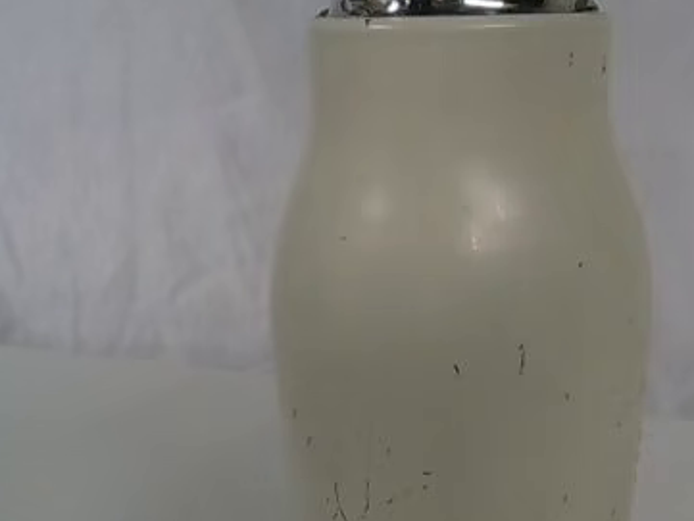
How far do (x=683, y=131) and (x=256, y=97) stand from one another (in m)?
0.259

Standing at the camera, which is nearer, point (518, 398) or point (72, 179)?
point (518, 398)

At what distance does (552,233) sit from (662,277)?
14.24 inches

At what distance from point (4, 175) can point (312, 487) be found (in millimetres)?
529

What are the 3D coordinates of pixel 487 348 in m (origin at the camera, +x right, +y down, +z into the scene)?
(0.021, 0.013, 0.110)

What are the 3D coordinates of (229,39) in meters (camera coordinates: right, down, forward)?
(-0.071, -0.135, 0.494)

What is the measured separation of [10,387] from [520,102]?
0.466 m

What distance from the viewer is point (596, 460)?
0.121 m

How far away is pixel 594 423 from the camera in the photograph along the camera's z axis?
0.119 meters

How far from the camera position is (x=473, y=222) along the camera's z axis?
108mm

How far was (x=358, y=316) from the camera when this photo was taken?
11.4cm

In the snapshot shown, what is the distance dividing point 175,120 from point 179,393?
7.17 inches

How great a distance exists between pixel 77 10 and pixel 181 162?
116mm

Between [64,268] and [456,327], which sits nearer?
[456,327]

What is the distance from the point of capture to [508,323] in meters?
0.109

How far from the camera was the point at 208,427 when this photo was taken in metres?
0.425

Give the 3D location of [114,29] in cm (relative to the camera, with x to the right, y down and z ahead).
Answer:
(-14.8, -14.8, 52.5)

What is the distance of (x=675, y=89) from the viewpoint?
0.405 metres

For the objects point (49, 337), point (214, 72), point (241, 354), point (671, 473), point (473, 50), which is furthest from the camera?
point (49, 337)

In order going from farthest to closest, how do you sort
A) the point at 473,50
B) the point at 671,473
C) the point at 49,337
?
the point at 49,337, the point at 671,473, the point at 473,50

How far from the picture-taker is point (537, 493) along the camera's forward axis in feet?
0.389

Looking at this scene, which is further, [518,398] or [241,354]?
[241,354]

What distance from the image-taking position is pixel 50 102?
1.836ft
